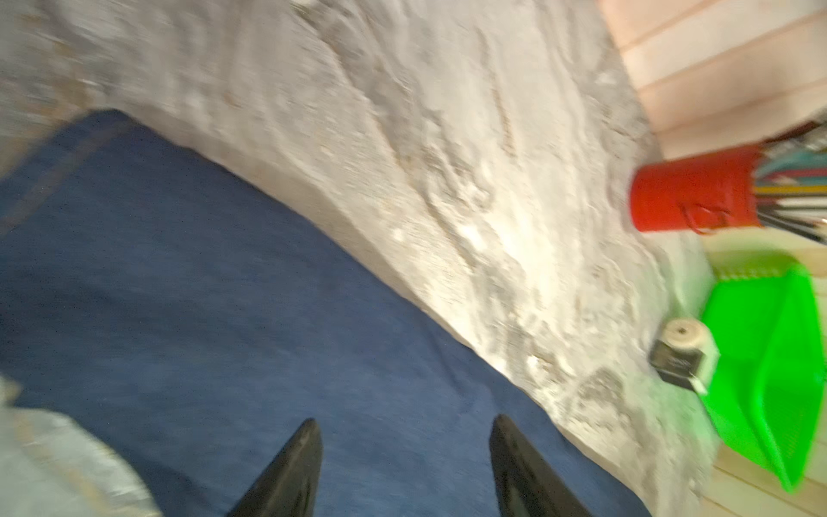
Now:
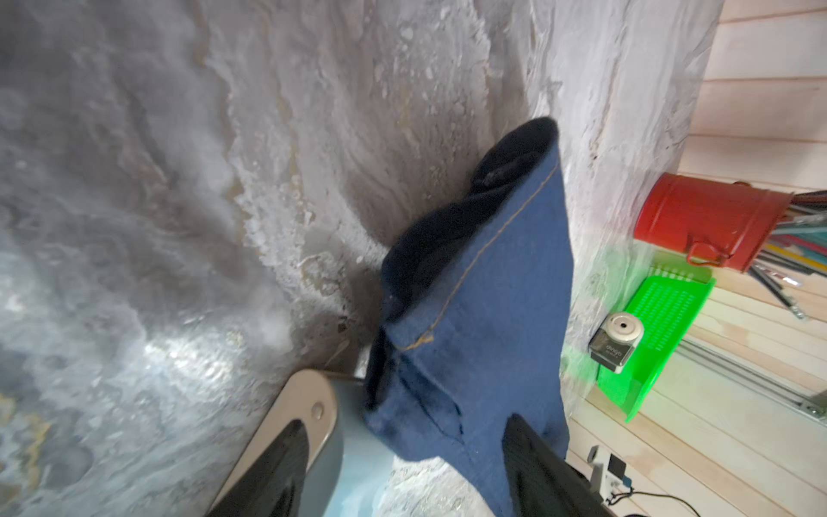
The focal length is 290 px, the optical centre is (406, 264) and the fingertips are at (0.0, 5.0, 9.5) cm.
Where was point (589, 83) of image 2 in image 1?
[473, 107]
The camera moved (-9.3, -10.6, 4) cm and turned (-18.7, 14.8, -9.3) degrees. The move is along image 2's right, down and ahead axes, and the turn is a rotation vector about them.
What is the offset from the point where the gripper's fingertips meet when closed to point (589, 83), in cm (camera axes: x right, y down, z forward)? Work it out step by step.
Same point in image 1: (473, 107)
Lens distortion: small
With the camera's turn undone = (473, 107) rotated by (18.7, -14.8, 9.3) degrees = (443, -25)
Shift in x = 443 − 589 = -146 px
Pixels from centre = 443 − 406 = 37 px
Depth = (focal length × move right − pixels from centre × move ahead) ÷ shift = (290 × (-9.3) − 37 × 4) ÷ (-146) = (-2697 − 148) ÷ (-146) = -2845 ÷ (-146) = 19.5 cm
Right of the camera ≈ 12.4 cm
Down from the camera ≈ -11.4 cm
From the fingertips = (right, down, depth) − fingertips = (12.4, -11.4, 19.5) − (0.0, 5.0, 9.5) = (12.4, -16.4, 10.0) cm
If I closed now, would that point be between the fingertips? no
